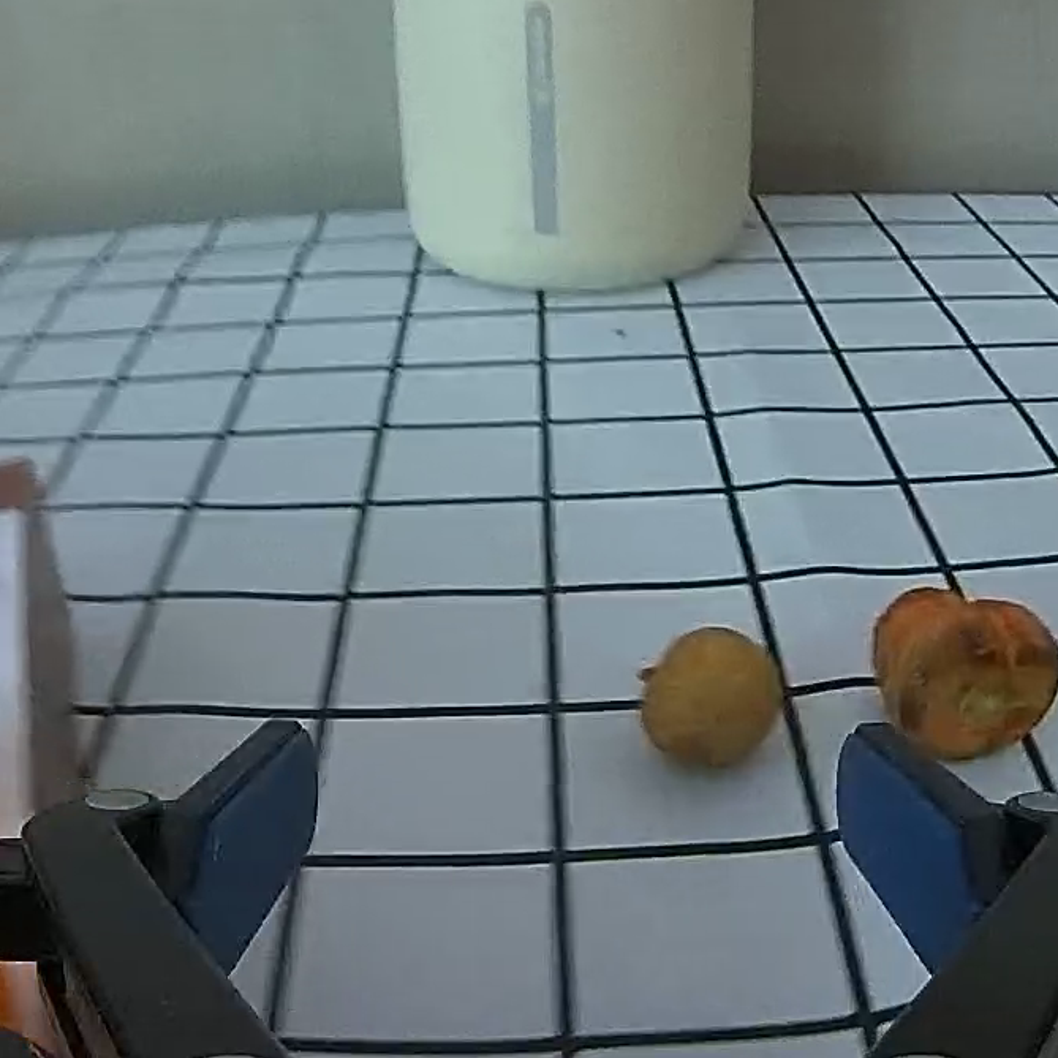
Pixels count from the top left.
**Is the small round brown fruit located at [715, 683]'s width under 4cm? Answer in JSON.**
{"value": true}

